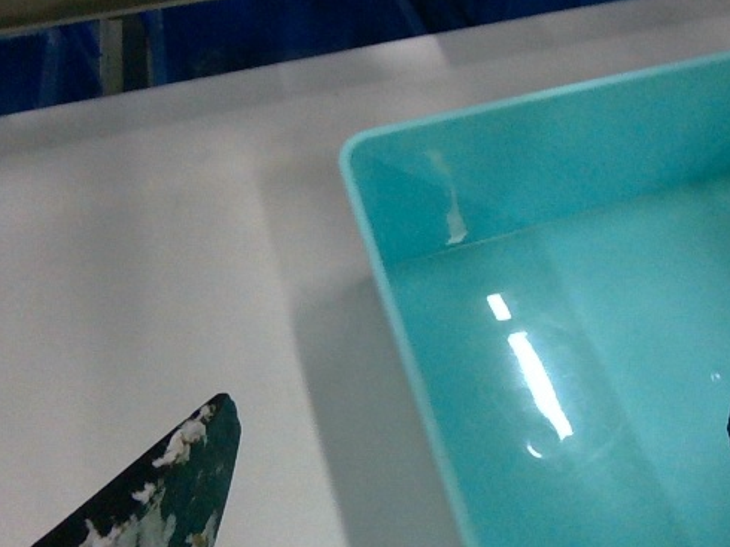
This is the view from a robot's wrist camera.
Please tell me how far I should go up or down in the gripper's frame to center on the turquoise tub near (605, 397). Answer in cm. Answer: down by 12.9
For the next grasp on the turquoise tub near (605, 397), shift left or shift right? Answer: right
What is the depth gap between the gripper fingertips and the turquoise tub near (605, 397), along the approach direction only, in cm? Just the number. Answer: 14.6
